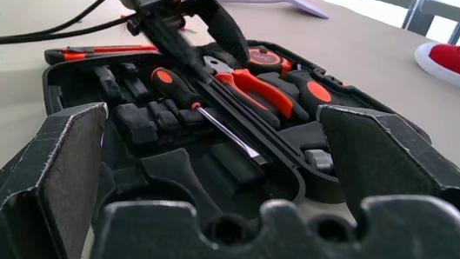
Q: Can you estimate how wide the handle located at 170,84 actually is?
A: 0.9 in
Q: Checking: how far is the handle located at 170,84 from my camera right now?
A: 12.7 in
